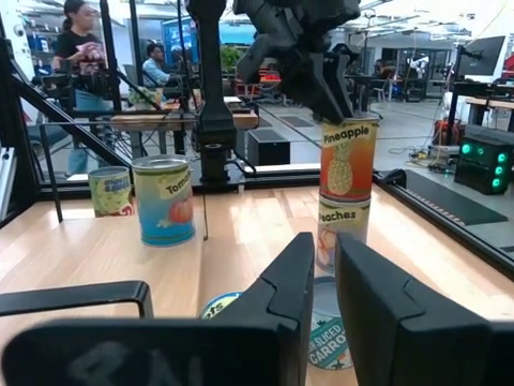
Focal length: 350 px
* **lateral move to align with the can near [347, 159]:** right 4.5 centimetres
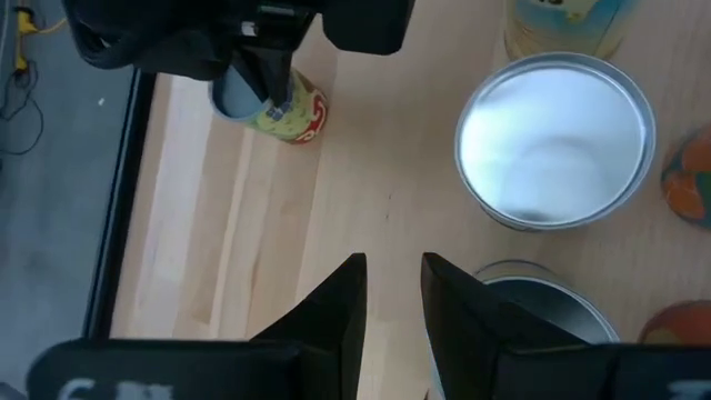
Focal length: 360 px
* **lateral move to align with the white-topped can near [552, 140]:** right 6.5 centimetres
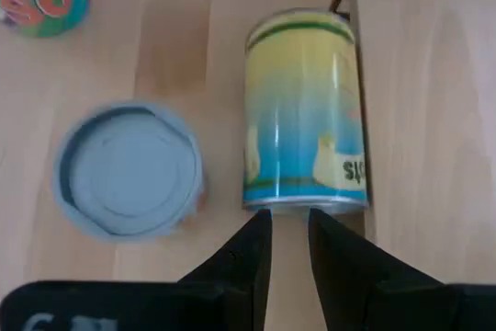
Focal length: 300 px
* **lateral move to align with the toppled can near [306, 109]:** right 1.2 centimetres
